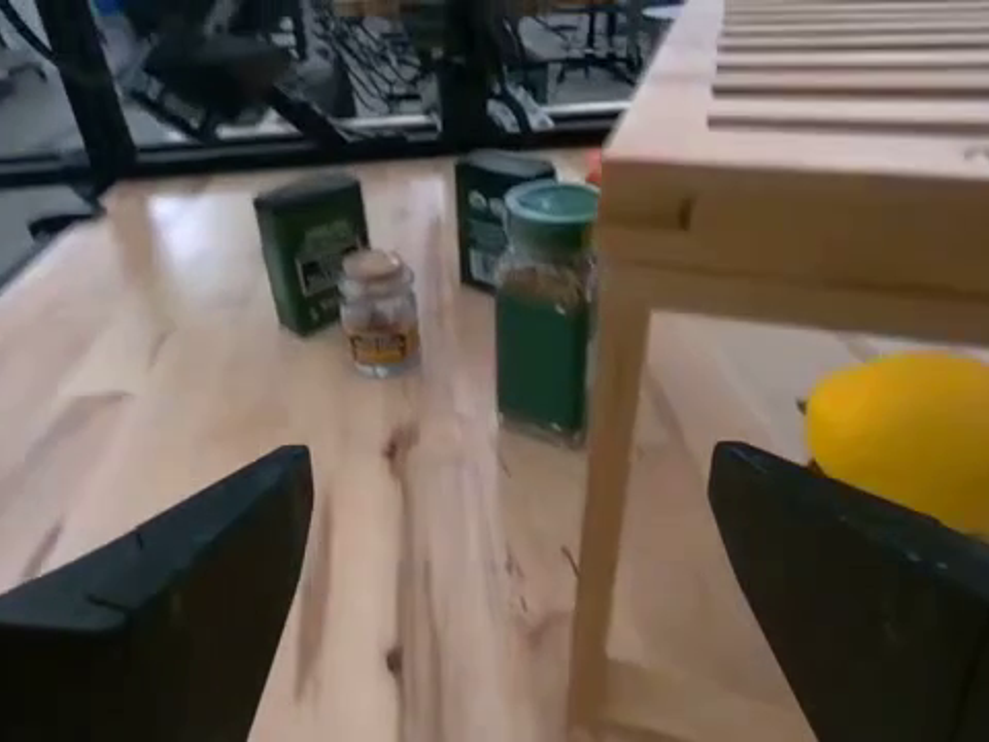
the lemon at pixel (936, 431) sideways distance from gripper ... 12 cm to the right
end effector approach distance the lemon at pixel (936, 431) ... 7 cm
